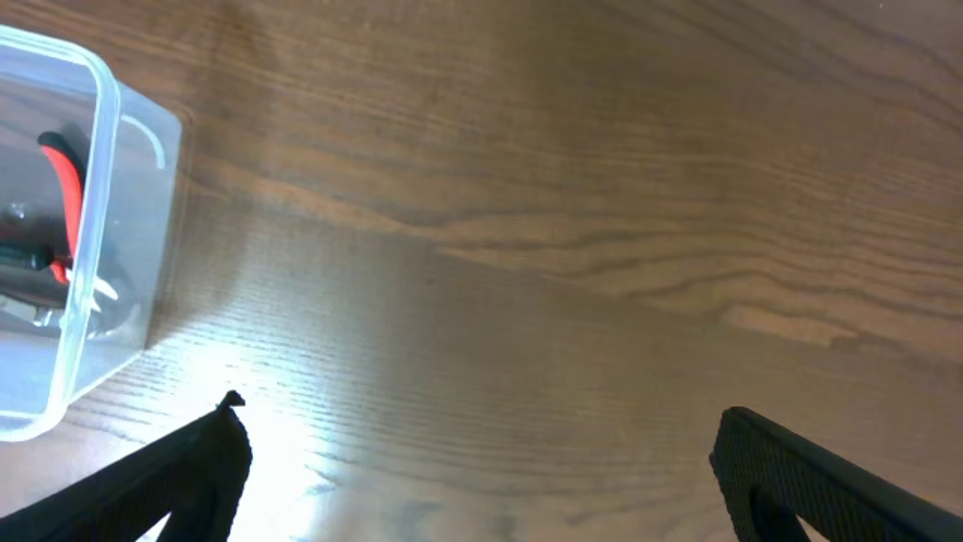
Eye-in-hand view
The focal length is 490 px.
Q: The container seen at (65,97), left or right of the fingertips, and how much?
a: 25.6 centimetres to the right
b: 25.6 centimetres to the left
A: b
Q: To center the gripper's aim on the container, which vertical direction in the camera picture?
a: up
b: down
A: a
